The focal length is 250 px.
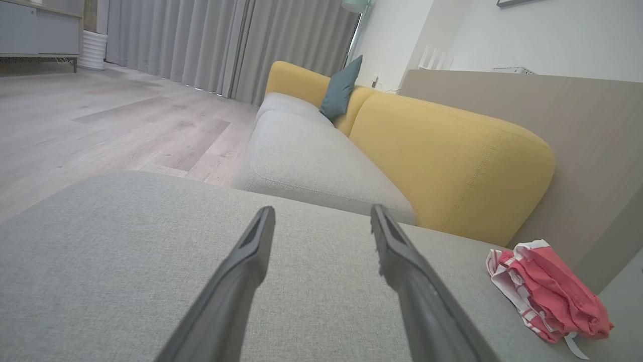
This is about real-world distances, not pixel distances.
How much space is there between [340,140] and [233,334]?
50.65 inches

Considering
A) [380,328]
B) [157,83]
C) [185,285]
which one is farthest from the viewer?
[157,83]

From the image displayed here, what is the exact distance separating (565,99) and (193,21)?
148.93 inches

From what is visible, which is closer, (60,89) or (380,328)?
(380,328)

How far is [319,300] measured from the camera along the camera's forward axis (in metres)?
0.278

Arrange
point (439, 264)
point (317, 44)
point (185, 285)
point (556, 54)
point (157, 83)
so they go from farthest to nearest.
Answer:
point (317, 44)
point (157, 83)
point (556, 54)
point (439, 264)
point (185, 285)

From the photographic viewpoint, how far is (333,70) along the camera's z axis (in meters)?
3.539

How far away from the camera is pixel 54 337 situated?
17.2 centimetres

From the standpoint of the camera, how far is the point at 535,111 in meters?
0.856

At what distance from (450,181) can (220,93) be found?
348.9cm

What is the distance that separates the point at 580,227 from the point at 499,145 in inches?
13.20

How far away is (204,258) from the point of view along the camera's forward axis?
0.929 ft

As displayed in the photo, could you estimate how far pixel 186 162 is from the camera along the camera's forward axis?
1.307m

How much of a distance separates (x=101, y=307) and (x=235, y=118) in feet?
8.380

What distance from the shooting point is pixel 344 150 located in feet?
3.513

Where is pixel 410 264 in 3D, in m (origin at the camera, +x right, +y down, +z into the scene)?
(0.027, 0.022, 0.074)

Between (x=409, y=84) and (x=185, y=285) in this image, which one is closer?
(x=185, y=285)

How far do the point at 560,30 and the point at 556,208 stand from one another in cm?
94.4

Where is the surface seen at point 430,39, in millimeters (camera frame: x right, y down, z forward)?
(788, -1095, 1736)

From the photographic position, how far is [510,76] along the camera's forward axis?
0.981 meters

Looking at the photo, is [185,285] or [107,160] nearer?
[185,285]

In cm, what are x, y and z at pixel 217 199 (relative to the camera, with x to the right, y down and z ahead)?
(-17.6, 1.3, 41.3)

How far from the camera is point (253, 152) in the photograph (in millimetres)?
789
